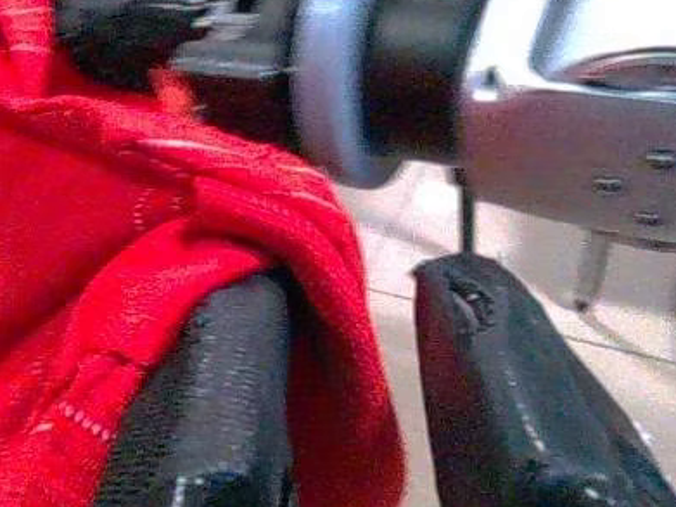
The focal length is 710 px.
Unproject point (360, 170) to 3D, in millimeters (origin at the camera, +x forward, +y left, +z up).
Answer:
(148, -5, 17)

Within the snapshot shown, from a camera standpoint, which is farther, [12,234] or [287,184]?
[12,234]

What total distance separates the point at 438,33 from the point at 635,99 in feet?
0.127

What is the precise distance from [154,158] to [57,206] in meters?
0.028

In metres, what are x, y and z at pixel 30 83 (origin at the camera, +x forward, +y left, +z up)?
(0.155, 0.070, 0.039)

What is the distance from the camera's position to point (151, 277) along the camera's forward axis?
0.082 m

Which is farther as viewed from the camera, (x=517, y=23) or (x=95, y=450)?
(x=517, y=23)

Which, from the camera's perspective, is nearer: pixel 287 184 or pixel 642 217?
pixel 287 184

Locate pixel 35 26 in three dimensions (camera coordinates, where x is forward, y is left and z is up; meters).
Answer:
(0.162, 0.072, 0.054)

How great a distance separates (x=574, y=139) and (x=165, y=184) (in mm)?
78

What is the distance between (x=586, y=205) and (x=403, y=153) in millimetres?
38

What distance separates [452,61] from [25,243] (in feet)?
0.281

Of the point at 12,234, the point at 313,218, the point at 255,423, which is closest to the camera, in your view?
the point at 255,423

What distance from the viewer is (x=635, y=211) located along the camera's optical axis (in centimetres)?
14.1

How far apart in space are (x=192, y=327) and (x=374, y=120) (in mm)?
85

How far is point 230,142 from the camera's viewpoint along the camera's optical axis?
0.302 ft

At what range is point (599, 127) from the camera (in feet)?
0.420

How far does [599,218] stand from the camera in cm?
14.6

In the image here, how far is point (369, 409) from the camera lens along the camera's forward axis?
9.5cm

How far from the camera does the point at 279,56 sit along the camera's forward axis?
0.441 feet

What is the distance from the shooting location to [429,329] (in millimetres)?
85

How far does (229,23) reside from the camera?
144 millimetres

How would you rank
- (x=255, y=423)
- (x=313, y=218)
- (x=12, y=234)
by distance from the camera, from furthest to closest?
(x=12, y=234), (x=313, y=218), (x=255, y=423)
